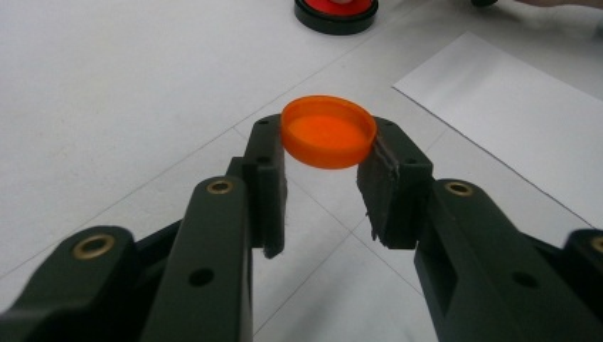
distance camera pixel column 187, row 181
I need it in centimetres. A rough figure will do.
16 centimetres
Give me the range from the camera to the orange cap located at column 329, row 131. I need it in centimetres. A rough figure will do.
11 centimetres
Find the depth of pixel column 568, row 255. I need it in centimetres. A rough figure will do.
6 centimetres
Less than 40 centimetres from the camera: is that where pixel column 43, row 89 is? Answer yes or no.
Yes
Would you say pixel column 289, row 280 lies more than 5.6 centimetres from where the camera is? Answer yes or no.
Yes
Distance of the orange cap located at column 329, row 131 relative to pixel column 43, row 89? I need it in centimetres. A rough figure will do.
19 centimetres
